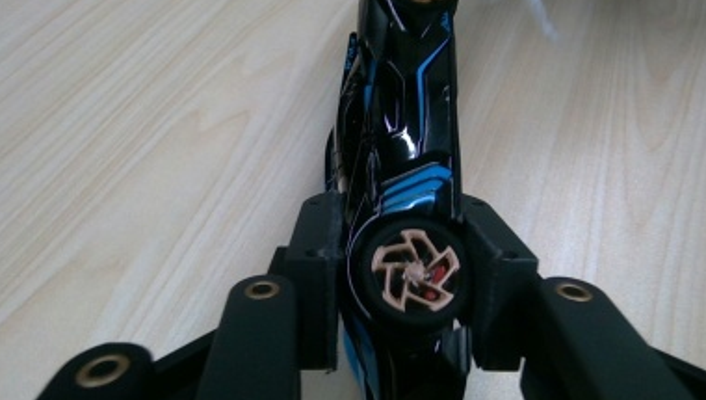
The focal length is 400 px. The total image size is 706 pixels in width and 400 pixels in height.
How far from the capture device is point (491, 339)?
7.3cm

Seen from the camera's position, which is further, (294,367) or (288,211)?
(288,211)

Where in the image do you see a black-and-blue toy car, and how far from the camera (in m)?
(404, 151), 0.090 m

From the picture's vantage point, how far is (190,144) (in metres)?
0.176

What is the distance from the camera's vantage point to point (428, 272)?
0.077 metres

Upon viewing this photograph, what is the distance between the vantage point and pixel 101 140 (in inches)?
7.05

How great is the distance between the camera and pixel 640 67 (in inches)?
7.44

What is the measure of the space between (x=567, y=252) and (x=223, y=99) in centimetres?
15.9

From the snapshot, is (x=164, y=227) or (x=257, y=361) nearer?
(x=257, y=361)

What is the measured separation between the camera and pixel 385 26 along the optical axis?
9.8cm

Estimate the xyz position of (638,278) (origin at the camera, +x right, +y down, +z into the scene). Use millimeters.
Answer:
(101, 28, 141)

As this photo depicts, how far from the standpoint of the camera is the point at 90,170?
0.172m

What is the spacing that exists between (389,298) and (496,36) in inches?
6.90

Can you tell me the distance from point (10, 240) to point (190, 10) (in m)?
0.143

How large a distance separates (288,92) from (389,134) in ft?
0.362

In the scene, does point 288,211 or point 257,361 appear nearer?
point 257,361

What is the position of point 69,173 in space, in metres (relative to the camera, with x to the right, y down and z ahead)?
(-0.120, -0.011, 0.171)

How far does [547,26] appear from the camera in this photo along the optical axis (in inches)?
8.05
